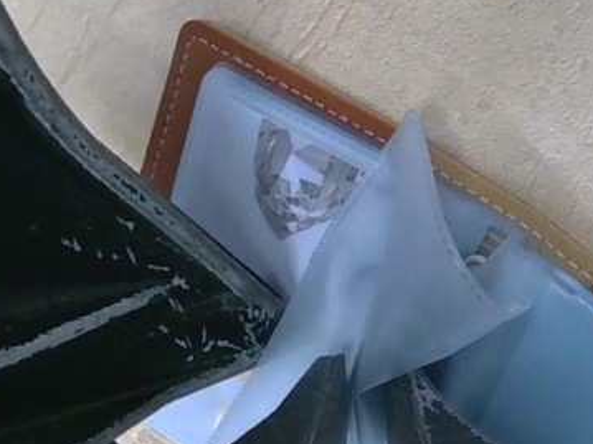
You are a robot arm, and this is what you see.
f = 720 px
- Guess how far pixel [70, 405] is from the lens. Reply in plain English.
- Pixel [70, 405] sits 12.0 cm from the camera.
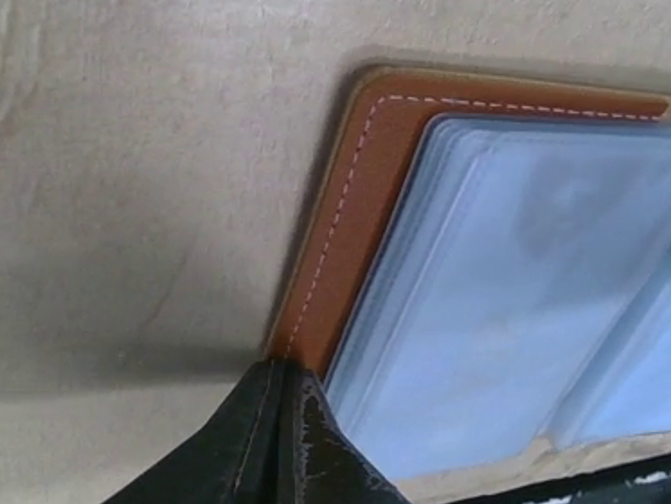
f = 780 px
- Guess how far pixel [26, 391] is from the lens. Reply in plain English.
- Pixel [26, 391] sits 13.3 cm from the camera.
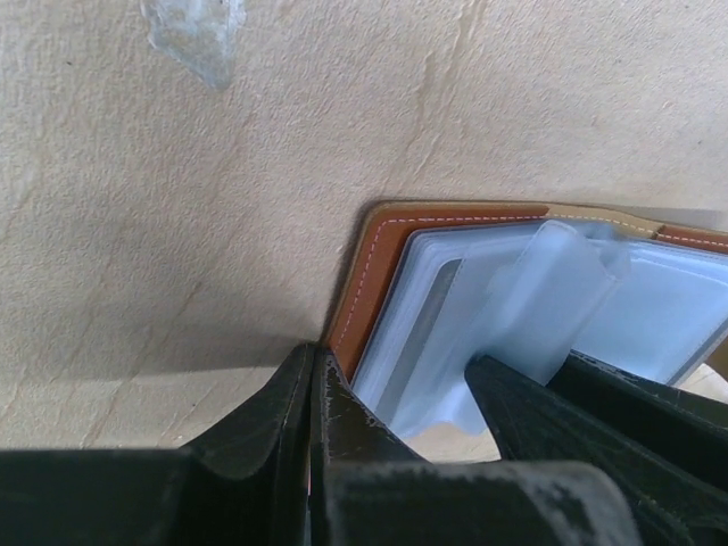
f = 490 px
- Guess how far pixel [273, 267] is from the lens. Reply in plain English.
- Pixel [273, 267] sits 12.1 cm from the camera.
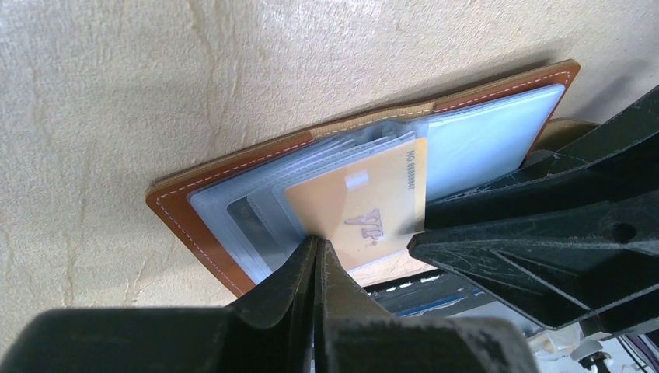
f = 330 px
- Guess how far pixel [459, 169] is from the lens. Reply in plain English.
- Pixel [459, 169] sits 14.7 cm from the camera.
